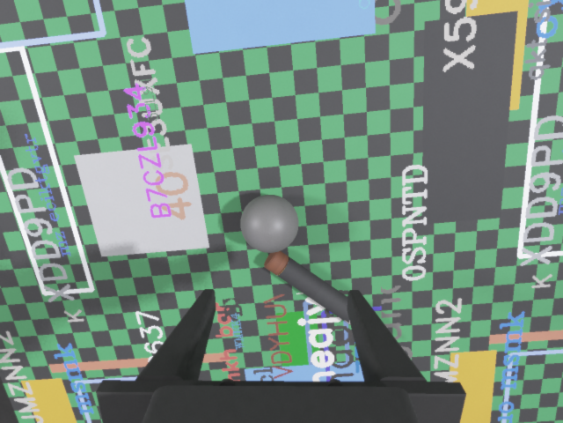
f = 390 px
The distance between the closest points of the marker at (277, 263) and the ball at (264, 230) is 0.3 inches.
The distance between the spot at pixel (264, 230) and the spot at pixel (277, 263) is 1.7 inches.
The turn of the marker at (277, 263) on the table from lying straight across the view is 37 deg.
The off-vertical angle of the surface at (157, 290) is 90 deg.
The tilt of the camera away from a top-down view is 19 deg.
